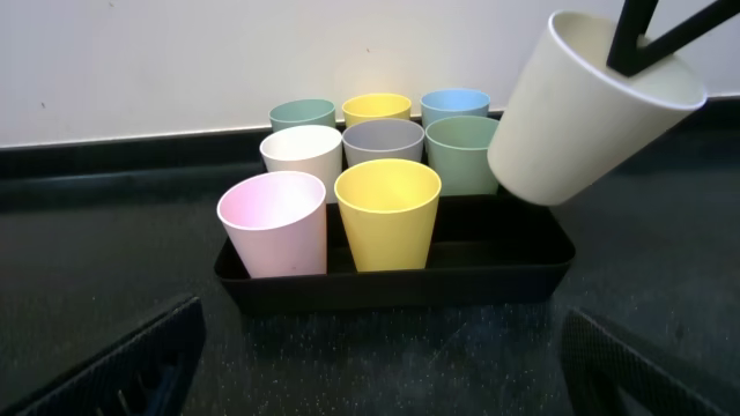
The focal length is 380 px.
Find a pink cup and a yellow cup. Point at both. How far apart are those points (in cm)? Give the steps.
Pink cup: at (271, 212), depth ≈ 28.6 cm
Yellow cup: at (386, 188), depth ≈ 29.7 cm
Offset across the image ≈ 9.1 cm
Depth offset = 29.7 − 28.6 = 1.1 cm
Total distance = √(offset across the image² + depth offset²) = √(9.1² + 1.1²) = 9.2 cm
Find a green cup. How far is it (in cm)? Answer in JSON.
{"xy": [460, 133], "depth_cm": 35.6}
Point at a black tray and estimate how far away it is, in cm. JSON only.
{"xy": [502, 252], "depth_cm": 32.1}
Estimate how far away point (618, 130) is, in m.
0.174
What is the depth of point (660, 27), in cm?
41.8
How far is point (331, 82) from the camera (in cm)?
45.6
